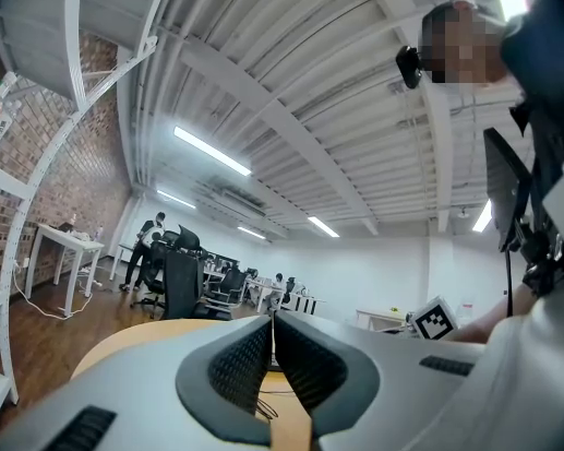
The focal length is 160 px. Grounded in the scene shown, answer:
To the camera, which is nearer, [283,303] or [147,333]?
[147,333]

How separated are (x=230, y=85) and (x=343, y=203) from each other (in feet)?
9.631

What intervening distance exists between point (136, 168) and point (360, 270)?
5.809 metres

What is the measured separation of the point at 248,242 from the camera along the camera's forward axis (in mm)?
5065

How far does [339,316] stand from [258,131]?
13.900 ft

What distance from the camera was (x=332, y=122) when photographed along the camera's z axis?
1.818 m

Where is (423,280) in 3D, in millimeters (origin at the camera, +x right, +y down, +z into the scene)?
(3016, 1106, 2793)

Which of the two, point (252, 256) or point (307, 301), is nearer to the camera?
point (307, 301)

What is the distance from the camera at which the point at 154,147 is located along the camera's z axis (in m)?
2.779

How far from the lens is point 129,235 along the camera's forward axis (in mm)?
3305

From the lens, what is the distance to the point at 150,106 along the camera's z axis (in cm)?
141.8

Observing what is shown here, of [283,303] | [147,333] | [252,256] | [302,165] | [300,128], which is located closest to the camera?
[147,333]

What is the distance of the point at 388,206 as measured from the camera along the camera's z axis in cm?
311.7

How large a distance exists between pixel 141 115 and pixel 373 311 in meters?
4.846

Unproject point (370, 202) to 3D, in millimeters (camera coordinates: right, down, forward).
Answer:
(1815, -482, 3183)

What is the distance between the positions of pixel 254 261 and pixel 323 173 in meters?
3.691

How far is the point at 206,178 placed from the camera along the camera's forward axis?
367.2 cm

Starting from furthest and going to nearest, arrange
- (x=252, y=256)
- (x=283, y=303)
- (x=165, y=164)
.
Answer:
(x=252, y=256), (x=283, y=303), (x=165, y=164)

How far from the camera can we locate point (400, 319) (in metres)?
2.246

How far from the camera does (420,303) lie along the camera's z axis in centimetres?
268.0

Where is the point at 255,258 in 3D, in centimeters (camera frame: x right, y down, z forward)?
(-83.6, 105.1, 515.4)

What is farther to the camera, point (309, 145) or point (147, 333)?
point (309, 145)

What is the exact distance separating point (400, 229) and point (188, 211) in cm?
545.8
